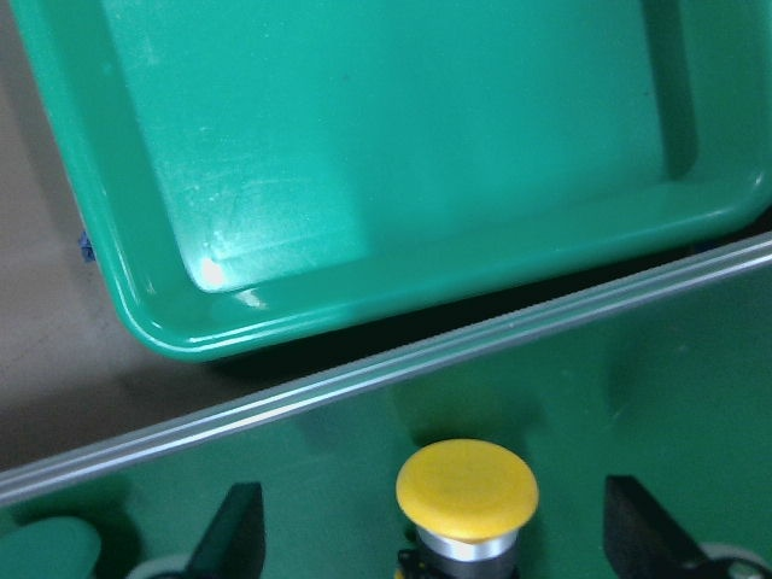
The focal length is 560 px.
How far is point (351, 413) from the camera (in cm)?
17.1
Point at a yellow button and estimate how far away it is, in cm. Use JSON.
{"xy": [471, 491], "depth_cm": 16.4}
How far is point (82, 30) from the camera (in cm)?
20.2
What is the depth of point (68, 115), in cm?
19.3
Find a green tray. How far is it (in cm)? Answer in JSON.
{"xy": [302, 168], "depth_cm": 22.1}
